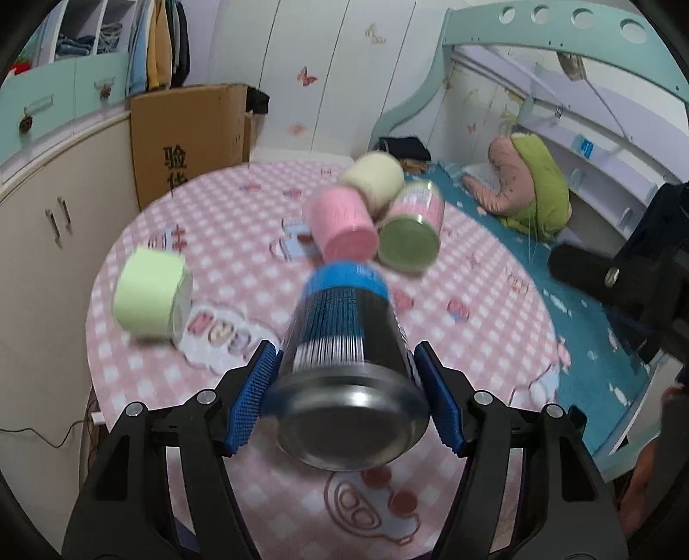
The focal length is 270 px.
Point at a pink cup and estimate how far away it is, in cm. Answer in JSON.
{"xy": [336, 214], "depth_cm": 23.6}
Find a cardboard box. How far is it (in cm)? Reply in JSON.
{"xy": [187, 133], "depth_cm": 74.0}
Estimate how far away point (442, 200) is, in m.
0.322
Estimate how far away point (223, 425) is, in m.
0.064
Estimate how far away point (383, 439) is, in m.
0.080
